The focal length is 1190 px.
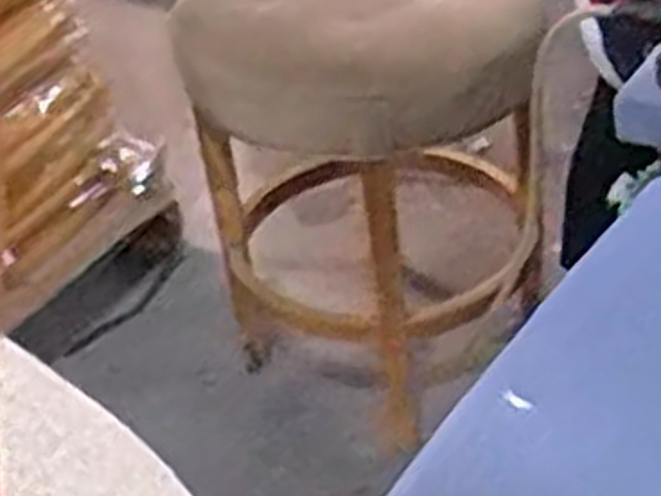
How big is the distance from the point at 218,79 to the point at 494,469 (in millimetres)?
953

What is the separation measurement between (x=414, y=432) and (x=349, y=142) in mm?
487

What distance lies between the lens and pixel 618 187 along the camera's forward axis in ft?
3.826

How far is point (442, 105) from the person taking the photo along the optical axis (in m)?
1.488

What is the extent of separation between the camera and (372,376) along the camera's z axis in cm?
180.6

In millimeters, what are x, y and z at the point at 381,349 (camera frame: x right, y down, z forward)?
(79, 153, 1810)

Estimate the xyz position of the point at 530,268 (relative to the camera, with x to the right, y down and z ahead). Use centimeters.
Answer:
(30.2, 3.0, 177.8)

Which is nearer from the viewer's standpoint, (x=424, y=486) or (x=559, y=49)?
(x=424, y=486)

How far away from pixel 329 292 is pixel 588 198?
77.7 centimetres

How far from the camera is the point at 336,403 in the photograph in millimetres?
1806

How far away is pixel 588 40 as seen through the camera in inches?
49.20

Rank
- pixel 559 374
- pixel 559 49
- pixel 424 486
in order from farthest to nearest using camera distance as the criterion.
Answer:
1. pixel 559 49
2. pixel 559 374
3. pixel 424 486

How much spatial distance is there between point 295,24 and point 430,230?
828mm

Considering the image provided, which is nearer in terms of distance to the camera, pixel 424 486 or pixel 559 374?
pixel 424 486

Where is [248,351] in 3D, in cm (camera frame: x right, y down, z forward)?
(-12.1, 16.0, 188.7)

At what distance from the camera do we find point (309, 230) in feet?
7.092

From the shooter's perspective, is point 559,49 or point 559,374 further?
point 559,49

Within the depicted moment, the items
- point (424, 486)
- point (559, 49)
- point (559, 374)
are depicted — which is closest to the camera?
point (424, 486)

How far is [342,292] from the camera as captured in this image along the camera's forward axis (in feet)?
6.981

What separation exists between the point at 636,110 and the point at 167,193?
132.2 cm

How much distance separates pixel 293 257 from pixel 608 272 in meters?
1.320

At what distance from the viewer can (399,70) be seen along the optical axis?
151.2 cm

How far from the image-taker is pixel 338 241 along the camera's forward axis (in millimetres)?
2153
